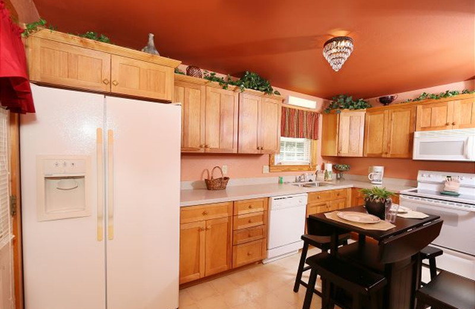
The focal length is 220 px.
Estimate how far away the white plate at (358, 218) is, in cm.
169.6
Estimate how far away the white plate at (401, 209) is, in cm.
198.9
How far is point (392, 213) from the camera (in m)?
1.692
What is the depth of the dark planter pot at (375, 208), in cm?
177.1
